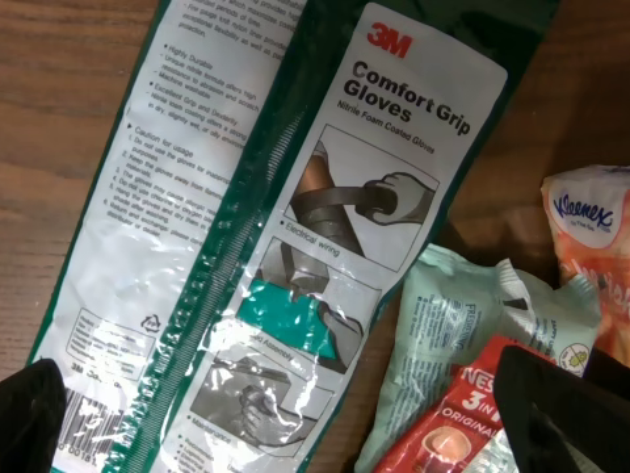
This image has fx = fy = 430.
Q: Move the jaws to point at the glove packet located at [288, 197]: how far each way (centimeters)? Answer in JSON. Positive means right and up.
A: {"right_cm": 0.6, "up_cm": 1.5}
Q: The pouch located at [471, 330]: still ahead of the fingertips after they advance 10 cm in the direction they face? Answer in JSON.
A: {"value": false}
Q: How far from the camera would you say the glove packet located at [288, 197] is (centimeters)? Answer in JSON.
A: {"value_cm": 16.6}
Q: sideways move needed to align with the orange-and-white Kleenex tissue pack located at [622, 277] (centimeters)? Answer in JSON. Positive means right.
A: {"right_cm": 12.4}
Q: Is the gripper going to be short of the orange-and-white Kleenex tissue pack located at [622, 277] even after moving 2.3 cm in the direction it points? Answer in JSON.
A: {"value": true}
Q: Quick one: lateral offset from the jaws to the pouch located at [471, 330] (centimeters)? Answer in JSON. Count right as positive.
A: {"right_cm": 7.9}
